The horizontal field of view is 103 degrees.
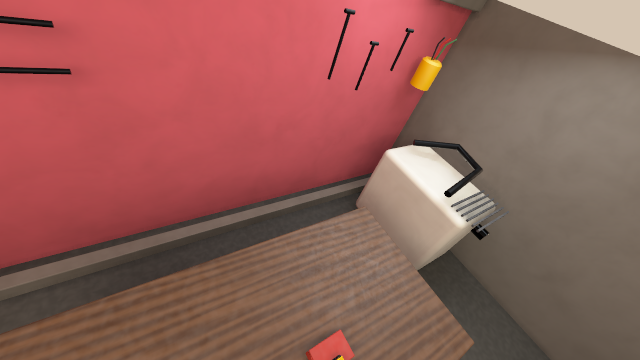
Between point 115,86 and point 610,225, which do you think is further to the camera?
point 610,225

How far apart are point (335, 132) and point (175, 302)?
6.090ft

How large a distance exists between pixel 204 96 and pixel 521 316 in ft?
10.775

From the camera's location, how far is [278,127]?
2.069 metres

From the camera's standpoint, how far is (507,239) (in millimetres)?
2413

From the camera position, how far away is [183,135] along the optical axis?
1.689 meters

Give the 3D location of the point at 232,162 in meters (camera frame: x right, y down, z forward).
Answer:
(-0.703, -0.140, 2.079)

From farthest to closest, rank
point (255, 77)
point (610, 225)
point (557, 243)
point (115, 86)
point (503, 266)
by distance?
point (503, 266) → point (557, 243) → point (610, 225) → point (255, 77) → point (115, 86)

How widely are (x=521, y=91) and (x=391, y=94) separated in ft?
3.407

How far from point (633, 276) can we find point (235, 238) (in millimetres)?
2975

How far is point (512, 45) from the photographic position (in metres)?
2.098

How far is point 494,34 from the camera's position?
2.182 meters

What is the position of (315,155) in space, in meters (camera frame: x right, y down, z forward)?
(-0.045, -0.245, 2.590)

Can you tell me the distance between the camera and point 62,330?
977mm

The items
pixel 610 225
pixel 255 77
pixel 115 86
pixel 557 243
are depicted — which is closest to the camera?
pixel 115 86

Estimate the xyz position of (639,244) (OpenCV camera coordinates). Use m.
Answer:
(2.160, 0.436, 1.750)

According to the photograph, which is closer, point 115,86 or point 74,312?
point 74,312

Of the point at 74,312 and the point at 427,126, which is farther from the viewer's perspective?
the point at 427,126

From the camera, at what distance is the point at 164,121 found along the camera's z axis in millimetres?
1560

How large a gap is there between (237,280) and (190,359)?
1.150 ft

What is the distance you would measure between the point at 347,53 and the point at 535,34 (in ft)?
4.756

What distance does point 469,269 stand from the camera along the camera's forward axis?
2.777 metres

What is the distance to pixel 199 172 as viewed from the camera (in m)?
1.976
